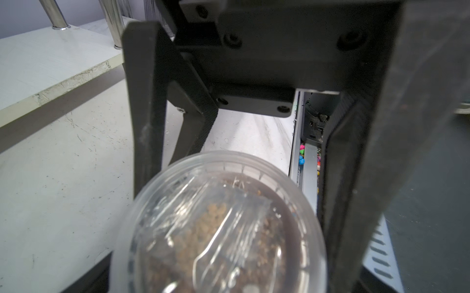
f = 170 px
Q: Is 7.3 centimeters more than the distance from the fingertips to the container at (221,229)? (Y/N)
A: Y
